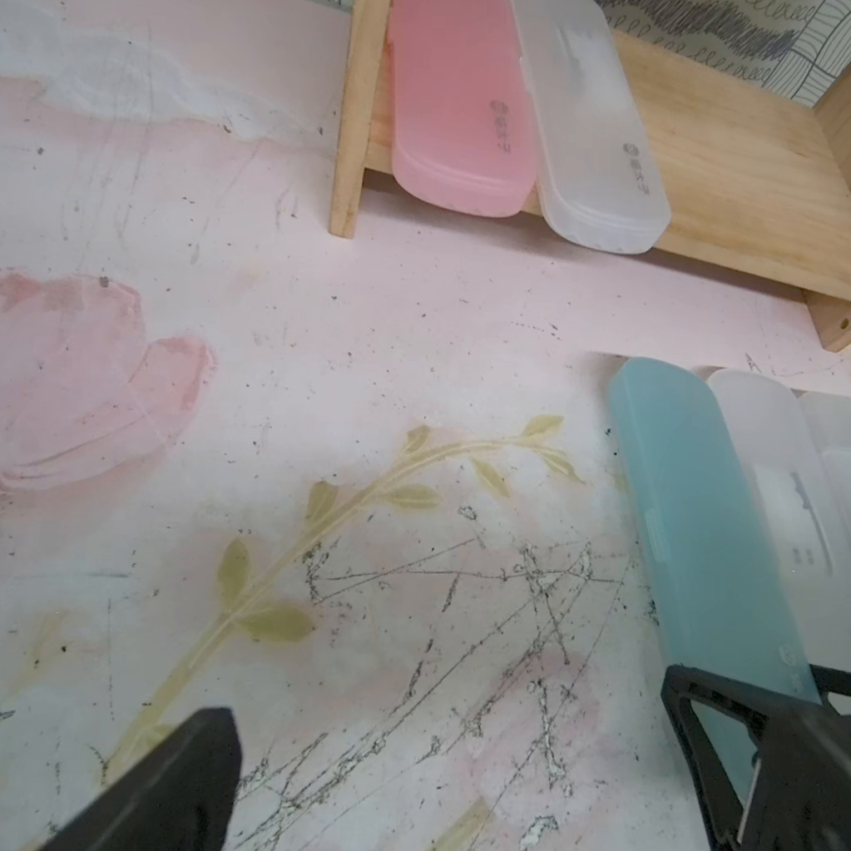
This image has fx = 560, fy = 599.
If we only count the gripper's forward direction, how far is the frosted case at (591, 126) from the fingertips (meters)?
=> Along where the gripper points, the separation between its tips and the frosted case at (591, 126) is 0.302 meters.
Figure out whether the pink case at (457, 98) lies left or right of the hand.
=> To reach the pink case at (457, 98), the hand has to go left.
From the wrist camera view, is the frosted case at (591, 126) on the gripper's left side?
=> no
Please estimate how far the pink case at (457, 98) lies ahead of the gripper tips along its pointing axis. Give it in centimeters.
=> The forward offset of the pink case at (457, 98) from the gripper's fingertips along the gripper's axis is 27.2 centimeters.
